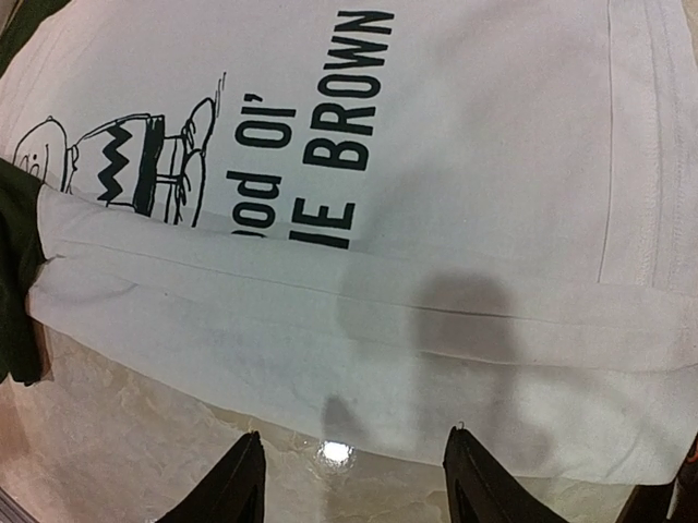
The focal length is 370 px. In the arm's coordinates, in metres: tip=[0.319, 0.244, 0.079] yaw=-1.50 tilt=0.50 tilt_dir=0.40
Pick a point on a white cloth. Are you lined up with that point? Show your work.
White cloth: pixel (505, 204)
Spot straight below the gripper: (381, 383)
Gap right in the image ≈ 0.057 m
Gap up in the image ≈ 0.078 m
Image right, in the arm's axes = (cos(yaw), sin(yaw)) = (cos(-1.50), sin(-1.50)) = (0.071, -0.997)
Image up, in the arm's axes = (-sin(yaw), cos(yaw)) = (0.997, 0.071)
Move = gap right × image right + gap up × image up = 0.057 × (0.071, -0.997) + 0.078 × (0.997, 0.071) = (0.082, -0.051) m
Target = tip + move = (0.319, 0.244) + (0.082, -0.051) = (0.401, 0.193) m
Length of the move = √(0.082² + (-0.051)²) = 0.097 m
Lined up (within 0.02 m)? 0.097 ≥ 0.02, so no
